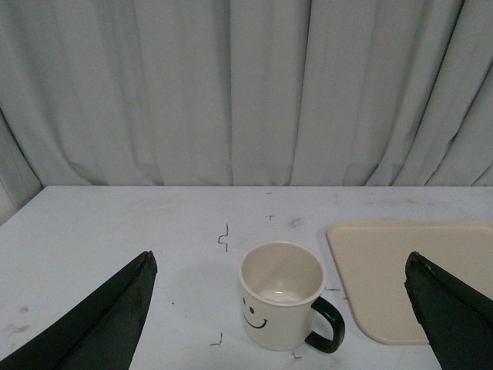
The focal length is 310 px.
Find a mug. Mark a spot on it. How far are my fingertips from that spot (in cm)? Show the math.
Where the fingertips would meet: at (273, 254), depth ≈ 10.2 cm
Mug: at (283, 277), depth ≈ 39.9 cm
Ahead = object depth − fingertip depth = 39.9 − 10.2 = 29.7 cm
Right of the fingertips ≈ 3.9 cm
Down from the fingertips ≈ 9.2 cm
Straight-line distance = √(ahead² + right² + down²) = √(29.7² + 3.9² + 9.2²) = 31.3 cm
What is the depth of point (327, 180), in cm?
62.3
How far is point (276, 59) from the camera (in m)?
0.468
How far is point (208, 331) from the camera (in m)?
0.355
